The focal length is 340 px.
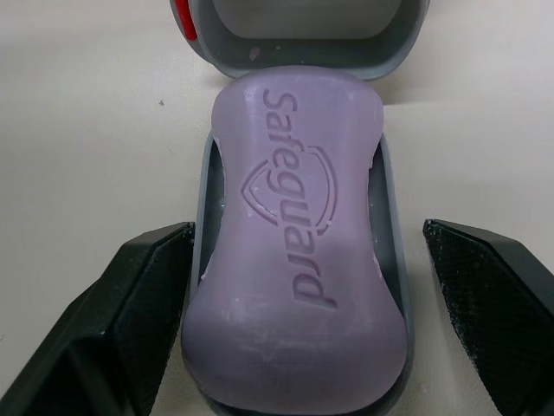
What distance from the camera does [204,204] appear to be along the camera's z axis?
0.309 ft

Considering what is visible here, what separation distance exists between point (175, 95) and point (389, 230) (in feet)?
0.309

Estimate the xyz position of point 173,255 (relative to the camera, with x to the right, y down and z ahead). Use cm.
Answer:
(-2.6, 1.1, 8.1)

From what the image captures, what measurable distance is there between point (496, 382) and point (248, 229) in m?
0.061

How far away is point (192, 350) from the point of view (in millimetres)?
69

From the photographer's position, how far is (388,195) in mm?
101

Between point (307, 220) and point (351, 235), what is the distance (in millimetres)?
10

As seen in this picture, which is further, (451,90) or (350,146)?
(451,90)

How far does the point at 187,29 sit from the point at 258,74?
3.0 cm

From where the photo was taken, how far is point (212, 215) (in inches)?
3.71

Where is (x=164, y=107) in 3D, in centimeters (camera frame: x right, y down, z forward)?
(-4.4, -3.9, 12.9)

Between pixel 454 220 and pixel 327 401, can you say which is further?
pixel 454 220

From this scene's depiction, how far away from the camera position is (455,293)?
8.2cm

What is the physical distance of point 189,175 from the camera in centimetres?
11.4

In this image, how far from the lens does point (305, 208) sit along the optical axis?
2.88 inches

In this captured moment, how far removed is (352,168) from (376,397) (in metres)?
0.050

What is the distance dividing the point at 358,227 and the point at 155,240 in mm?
46

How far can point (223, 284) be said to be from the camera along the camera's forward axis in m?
0.072

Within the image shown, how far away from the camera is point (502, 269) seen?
0.215ft

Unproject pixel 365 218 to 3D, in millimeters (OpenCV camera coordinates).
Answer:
(20, 3, 78)
